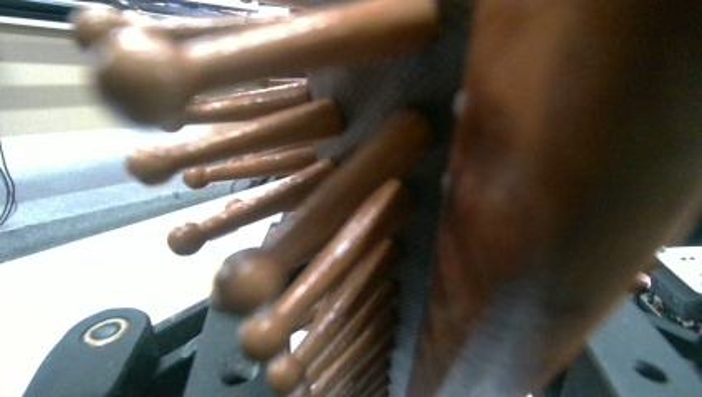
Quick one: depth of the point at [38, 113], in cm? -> Close to 117.9 cm.
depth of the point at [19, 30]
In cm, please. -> It's about 106.6 cm away.
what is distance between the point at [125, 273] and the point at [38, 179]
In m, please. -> Roughly 1.356 m.
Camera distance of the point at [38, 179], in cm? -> The camera is 133.7 cm from the point at [38, 179].
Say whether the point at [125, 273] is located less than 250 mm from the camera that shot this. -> No.
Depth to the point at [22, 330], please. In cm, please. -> The point at [22, 330] sits about 29.7 cm away.
